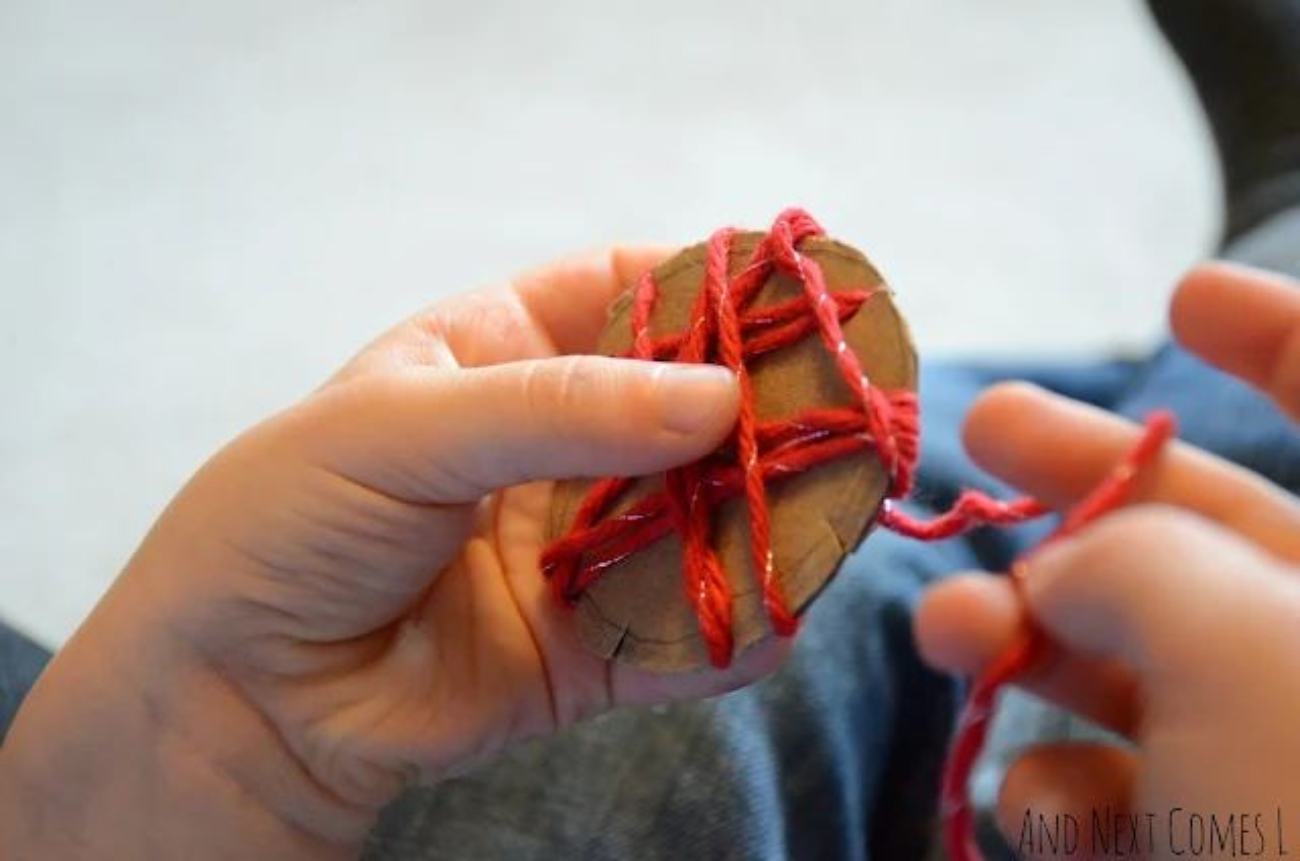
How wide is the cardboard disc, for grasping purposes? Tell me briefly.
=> I'd say 48mm.
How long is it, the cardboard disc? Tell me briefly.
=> It's about 70mm long.
